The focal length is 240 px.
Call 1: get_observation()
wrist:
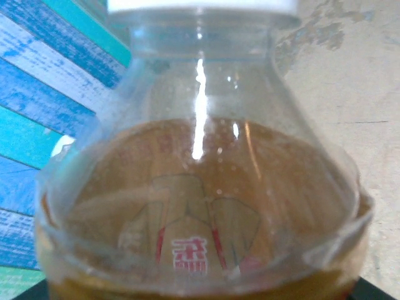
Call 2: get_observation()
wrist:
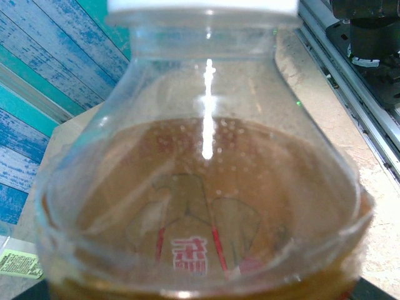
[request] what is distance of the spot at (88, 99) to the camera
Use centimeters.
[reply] 75.9 cm.
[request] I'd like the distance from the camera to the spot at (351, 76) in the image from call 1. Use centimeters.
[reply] 32.7 cm.
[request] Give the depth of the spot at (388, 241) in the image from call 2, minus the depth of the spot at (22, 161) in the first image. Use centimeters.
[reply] -27.1 cm.
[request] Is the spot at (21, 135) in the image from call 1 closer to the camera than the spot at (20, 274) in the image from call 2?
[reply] No.
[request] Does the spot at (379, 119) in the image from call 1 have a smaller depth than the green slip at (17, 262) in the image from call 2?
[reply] Yes.
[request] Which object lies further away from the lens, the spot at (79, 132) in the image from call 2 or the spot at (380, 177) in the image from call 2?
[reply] The spot at (79, 132) in the image from call 2.
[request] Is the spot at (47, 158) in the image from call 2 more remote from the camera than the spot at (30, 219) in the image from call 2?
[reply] Yes.
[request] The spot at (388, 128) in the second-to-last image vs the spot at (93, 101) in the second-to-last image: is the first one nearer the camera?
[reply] Yes.
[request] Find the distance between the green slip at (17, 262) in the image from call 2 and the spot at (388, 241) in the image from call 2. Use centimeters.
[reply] 45.5 cm.
